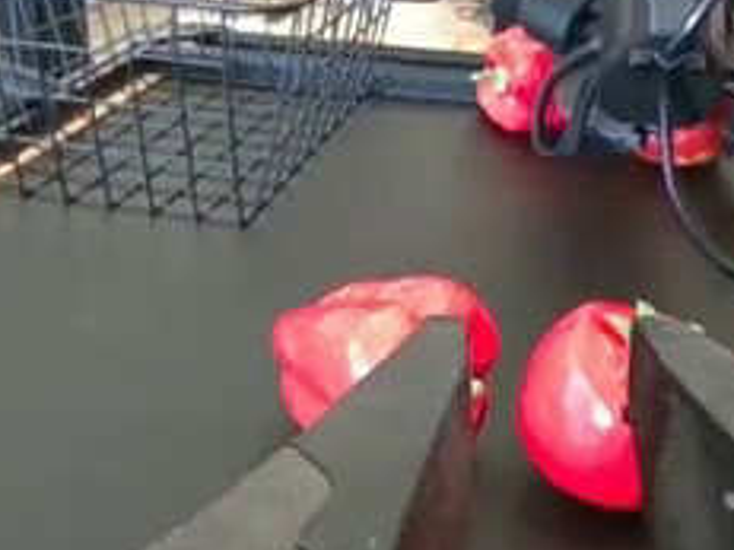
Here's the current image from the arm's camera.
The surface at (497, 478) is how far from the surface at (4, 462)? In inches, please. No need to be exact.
It comes to 7 in.
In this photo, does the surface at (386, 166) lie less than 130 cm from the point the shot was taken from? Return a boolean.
True
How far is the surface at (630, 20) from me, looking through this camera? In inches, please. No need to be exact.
Depth: 17 in.
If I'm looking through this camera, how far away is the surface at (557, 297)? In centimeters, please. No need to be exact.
Depth: 49 cm.
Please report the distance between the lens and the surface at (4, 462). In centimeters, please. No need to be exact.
38 cm or so.
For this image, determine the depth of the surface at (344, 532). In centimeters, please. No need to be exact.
I'd say 6 cm.
